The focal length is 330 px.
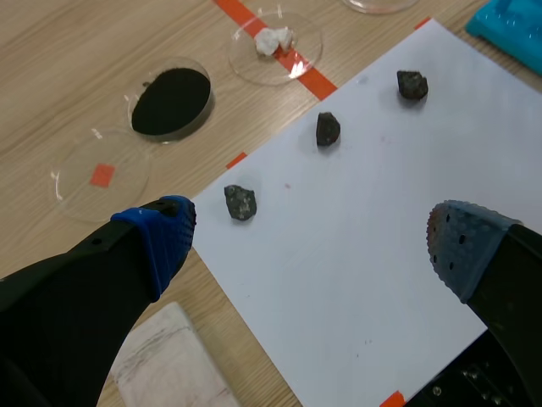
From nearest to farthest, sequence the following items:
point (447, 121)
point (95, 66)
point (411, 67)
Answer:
point (447, 121) → point (411, 67) → point (95, 66)

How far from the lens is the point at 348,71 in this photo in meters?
0.300

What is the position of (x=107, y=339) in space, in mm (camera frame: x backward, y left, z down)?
(-82, 41, 32)

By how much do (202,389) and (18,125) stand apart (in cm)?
31.4

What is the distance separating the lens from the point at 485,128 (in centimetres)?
26.5

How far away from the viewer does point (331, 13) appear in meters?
0.326

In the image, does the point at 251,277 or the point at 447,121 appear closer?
the point at 251,277

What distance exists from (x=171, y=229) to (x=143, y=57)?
0.995ft

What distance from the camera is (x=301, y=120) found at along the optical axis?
0.947 feet

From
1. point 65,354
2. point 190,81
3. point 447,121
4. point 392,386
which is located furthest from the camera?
point 190,81

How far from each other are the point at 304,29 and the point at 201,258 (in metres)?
0.239

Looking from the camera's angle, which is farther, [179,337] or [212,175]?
[212,175]

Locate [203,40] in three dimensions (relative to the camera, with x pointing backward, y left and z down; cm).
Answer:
(-33.6, 7.1, -17.2)

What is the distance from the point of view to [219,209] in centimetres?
27.1

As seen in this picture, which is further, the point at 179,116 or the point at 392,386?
the point at 179,116

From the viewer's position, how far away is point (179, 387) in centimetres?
21.7

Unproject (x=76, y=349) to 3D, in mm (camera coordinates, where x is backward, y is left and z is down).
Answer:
(-72, 43, 31)

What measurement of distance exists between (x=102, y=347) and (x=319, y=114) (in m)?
0.232

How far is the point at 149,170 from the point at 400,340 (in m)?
0.241

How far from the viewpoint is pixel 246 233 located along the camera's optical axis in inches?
10.28

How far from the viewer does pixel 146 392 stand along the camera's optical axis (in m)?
0.218

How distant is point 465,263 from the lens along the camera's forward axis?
0.311 feet
